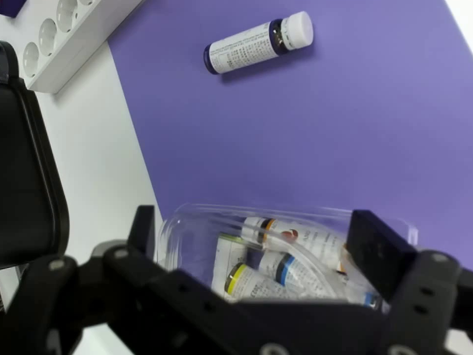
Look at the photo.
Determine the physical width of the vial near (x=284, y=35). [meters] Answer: 0.024
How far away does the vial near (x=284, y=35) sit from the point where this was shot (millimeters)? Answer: 244
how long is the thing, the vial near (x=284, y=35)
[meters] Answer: 0.081
